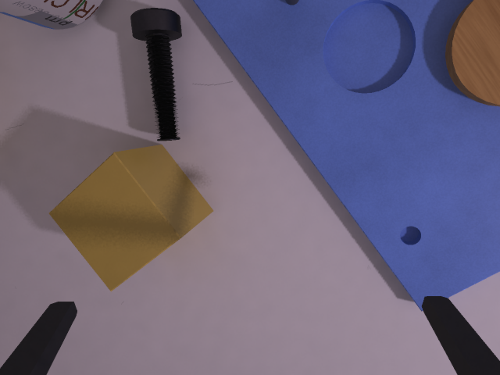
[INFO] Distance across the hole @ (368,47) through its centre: 3.8 centimetres
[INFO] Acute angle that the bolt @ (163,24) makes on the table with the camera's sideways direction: 86°
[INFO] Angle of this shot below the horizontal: 74°
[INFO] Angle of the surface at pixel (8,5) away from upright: 0°
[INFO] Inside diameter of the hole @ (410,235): 0.9 centimetres
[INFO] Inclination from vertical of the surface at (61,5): 0°
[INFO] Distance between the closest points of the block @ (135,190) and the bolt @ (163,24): 0.4 centimetres
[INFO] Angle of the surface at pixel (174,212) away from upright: 0°
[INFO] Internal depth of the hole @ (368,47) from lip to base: 0.4 centimetres
